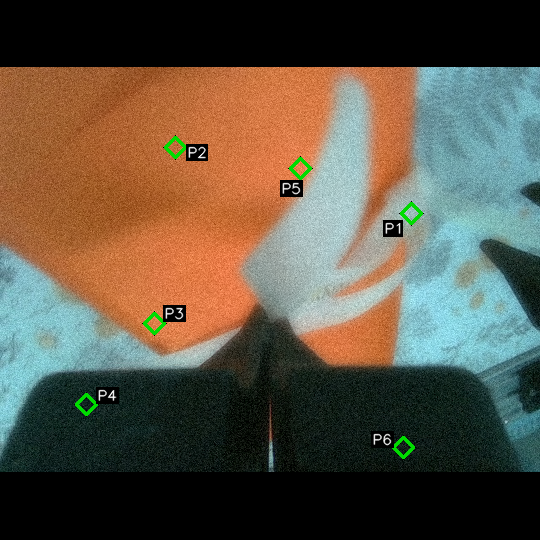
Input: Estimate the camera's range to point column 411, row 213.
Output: Around 28.0 cm.
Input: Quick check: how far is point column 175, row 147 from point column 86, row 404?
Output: 23.1 cm
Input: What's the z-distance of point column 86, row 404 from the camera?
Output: Roughly 3.2 cm.
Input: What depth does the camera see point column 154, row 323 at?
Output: The camera is 27.0 cm from point column 154, row 323.
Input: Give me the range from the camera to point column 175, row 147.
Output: Roughly 23.5 cm.
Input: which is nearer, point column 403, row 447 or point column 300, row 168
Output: Point column 403, row 447, by the look of it.
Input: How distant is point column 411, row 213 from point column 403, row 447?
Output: My estimate is 28.3 cm.
